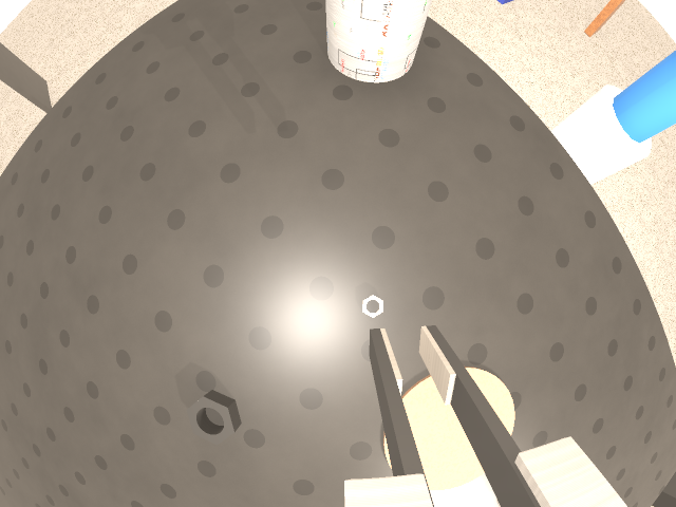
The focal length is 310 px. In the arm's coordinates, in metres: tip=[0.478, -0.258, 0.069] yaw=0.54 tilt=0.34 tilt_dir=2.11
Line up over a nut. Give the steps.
Nut: pixel (379, 305)
Going straight down, the gripper lands at: (373, 319)
Gap right in the image: about 0.004 m
Gap up in the image: about 0.009 m
Image right, in the arm's axes = (cos(yaw), sin(yaw)) = (cos(0.54), sin(0.54)) = (0.858, 0.514)
Image up, in the arm's axes = (-sin(yaw), cos(yaw)) = (-0.514, 0.858)
Move = gap right * image right + gap up * image up = 0.004 * (0.858, 0.514) + 0.009 * (-0.514, 0.858) = (-0.001, 0.010) m
Target = tip + move = (0.478, -0.258) + (-0.001, 0.010) = (0.477, -0.248) m
Length of the move = sqrt((-0.001)^2 + 0.010^2) = 0.010 m
Already lined up (within 0.02 m)? 0.010 < 0.02, so yes
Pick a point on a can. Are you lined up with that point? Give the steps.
Can: pixel (374, 36)
Going straight down, the gripper lands at: (373, 319)
Gap right in the image: about 0.005 m
Gap up in the image: about 0.181 m
Image right, in the arm's axes = (cos(yaw), sin(yaw)) = (cos(0.54), sin(0.54)) = (0.858, 0.514)
Image up, in the arm's axes = (-sin(yaw), cos(yaw)) = (-0.514, 0.858)
Move = gap right * image right + gap up * image up = 0.005 * (0.858, 0.514) + 0.181 * (-0.514, 0.858) = (-0.089, 0.158) m
Target = tip + move = (0.478, -0.258) + (-0.089, 0.158) = (0.389, -0.100) m
Length of the move = sqrt((-0.089)^2 + 0.158^2) = 0.181 m
Lined up (within 0.02 m)? 0.181 >= 0.02, so no
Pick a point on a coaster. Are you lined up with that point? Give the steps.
Coaster: pixel (445, 431)
Going straight down, the gripper lands at: (373, 319)
Gap right in the image: about 0.051 m
Gap up in the image: about -0.086 m
Image right, in the arm's axes = (cos(yaw), sin(yaw)) = (cos(0.54), sin(0.54)) = (0.858, 0.514)
Image up, in the arm's axes = (-sin(yaw), cos(yaw)) = (-0.514, 0.858)
Move = gap right * image right + gap up * image up = 0.051 * (0.858, 0.514) + (-0.086) * (-0.514, 0.858) = (0.088, -0.048) m
Target = tip + move = (0.478, -0.258) + (0.088, -0.048) = (0.566, -0.306) m
Length of the move = sqrt(0.088^2 + (-0.048)^2) = 0.100 m
Lined up (within 0.02 m)? 0.100 >= 0.02, so no
